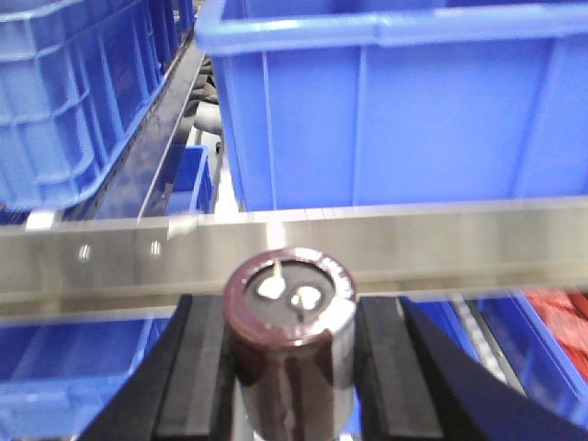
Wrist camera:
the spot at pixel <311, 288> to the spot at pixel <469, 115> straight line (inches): 11
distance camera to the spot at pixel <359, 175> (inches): 14
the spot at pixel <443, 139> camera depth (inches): 13
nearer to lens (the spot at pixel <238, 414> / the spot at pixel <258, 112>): spot at pixel <238, 414>
